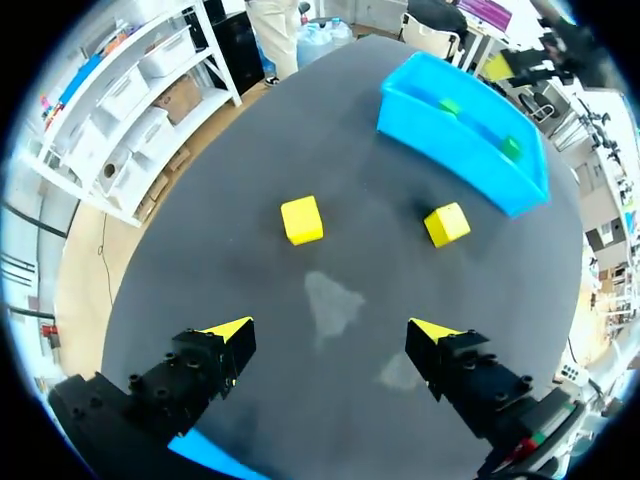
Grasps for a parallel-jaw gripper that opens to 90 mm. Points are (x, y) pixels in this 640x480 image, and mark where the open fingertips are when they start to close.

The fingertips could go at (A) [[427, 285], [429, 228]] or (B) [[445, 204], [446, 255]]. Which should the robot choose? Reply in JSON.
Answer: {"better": "B", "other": "finger_hits_object"}

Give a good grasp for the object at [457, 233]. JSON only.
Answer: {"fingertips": [[416, 210], [465, 246]]}

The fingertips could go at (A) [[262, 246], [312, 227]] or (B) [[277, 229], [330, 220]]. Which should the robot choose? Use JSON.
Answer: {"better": "B", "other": "finger_hits_object"}

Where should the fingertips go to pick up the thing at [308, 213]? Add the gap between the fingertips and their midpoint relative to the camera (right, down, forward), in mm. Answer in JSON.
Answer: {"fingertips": [[277, 232], [330, 217]], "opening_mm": 53, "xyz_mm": [-25, -19, 200]}

